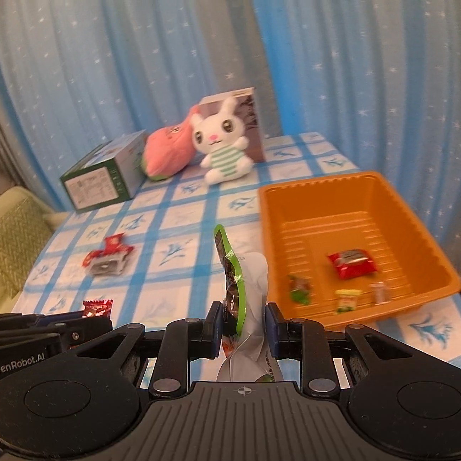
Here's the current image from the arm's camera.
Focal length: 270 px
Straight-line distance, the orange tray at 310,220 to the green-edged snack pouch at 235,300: 34.6cm.
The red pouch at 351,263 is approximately 3.6cm in width.
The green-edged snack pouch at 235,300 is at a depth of 13.4cm.
